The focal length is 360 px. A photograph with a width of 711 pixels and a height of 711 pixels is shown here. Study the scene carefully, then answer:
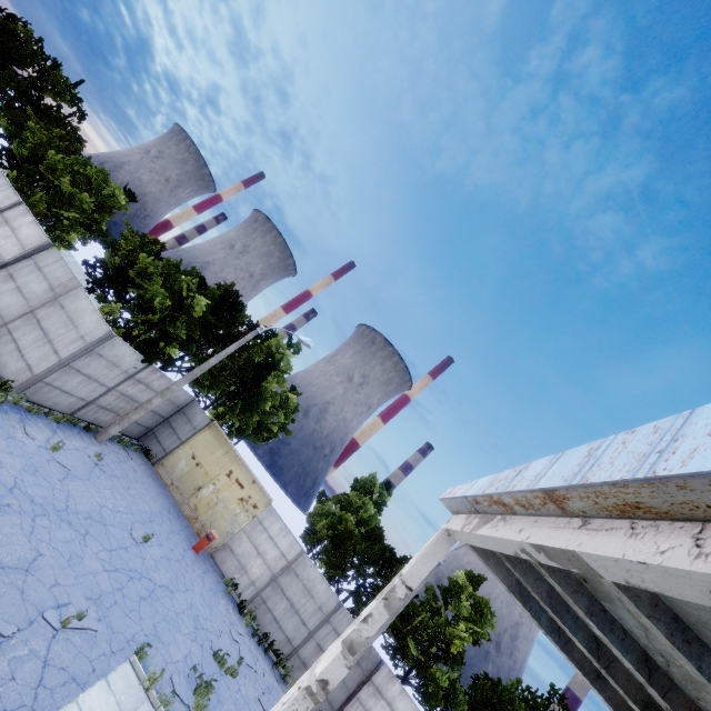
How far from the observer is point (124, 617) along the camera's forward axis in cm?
990

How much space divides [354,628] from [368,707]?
48.5 feet

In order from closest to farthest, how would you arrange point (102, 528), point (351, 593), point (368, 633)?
point (368, 633), point (102, 528), point (351, 593)

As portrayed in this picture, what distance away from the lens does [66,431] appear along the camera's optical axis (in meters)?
14.0

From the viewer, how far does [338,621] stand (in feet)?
56.3

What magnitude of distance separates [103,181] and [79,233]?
300 centimetres

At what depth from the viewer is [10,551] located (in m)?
8.13

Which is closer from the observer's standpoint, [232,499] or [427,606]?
[232,499]

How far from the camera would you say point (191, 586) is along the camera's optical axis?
565 inches

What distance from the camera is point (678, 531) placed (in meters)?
2.55

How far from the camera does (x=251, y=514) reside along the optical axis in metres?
18.9

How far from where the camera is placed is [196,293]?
16969 millimetres

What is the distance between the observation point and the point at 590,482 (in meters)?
3.17

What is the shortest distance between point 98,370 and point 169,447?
740 cm

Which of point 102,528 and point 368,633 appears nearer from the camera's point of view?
point 368,633

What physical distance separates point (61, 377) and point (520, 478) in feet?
51.4

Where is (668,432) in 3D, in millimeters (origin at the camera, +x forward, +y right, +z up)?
(2869, 2524, -623)

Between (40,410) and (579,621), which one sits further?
(40,410)

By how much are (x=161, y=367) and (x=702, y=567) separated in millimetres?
23076

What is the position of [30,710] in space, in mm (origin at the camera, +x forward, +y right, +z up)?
(6309, -5766, -6299)

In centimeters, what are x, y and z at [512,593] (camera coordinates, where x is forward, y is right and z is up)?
(666, 295, -446)

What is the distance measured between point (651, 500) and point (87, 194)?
78.9ft

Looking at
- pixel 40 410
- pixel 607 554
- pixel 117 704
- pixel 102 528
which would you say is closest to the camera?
pixel 607 554
